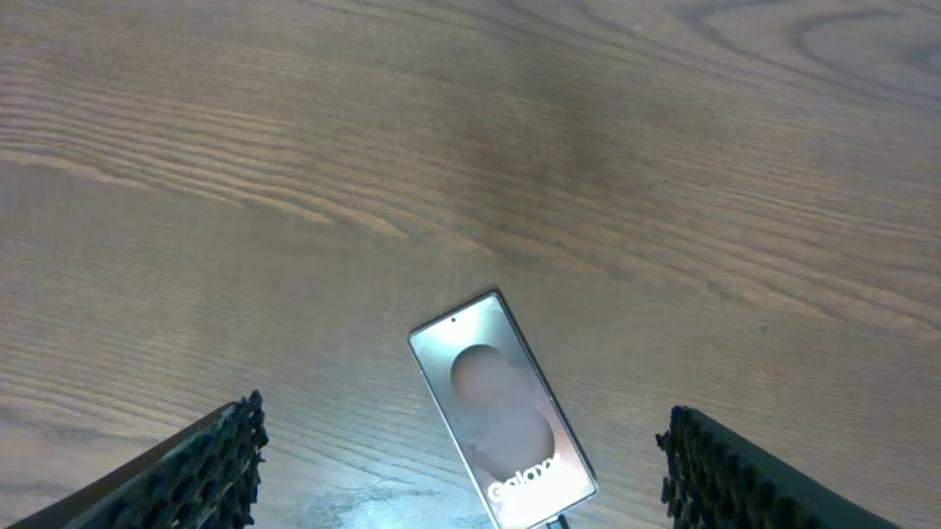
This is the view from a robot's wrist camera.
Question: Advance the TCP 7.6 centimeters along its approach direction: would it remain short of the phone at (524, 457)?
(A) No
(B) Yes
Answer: B

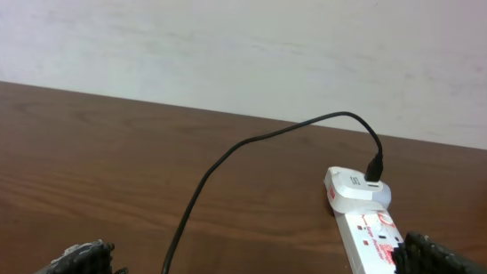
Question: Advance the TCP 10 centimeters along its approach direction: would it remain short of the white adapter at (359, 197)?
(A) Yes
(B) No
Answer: A

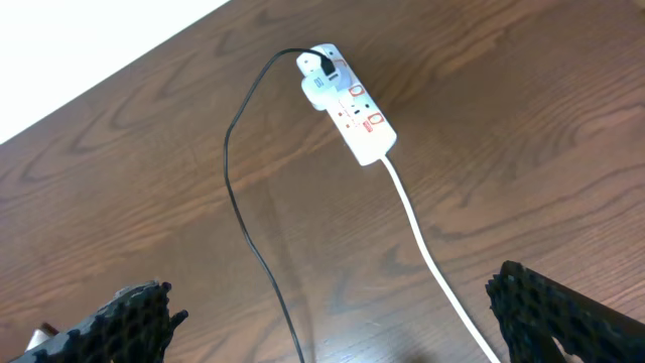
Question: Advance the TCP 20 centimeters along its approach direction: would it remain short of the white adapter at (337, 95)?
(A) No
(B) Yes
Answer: B

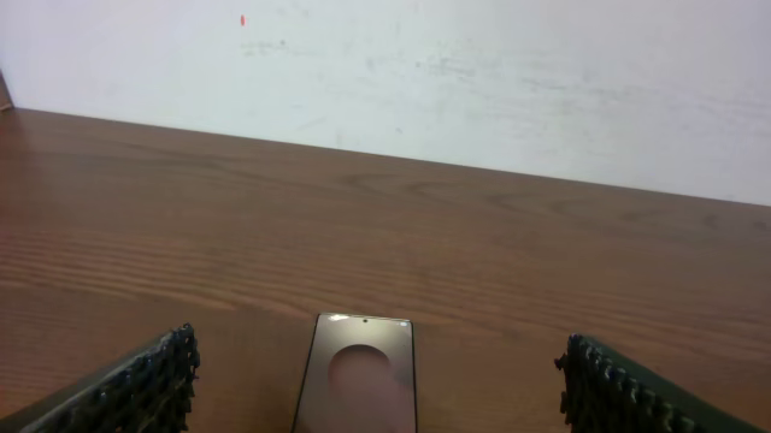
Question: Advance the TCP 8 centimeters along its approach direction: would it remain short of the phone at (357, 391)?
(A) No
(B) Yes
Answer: B

